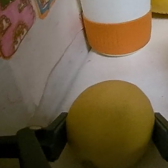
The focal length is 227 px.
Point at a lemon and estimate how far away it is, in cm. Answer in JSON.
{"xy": [109, 130], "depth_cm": 11.4}
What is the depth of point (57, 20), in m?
0.19
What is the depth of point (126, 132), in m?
0.11
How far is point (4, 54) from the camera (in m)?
0.12
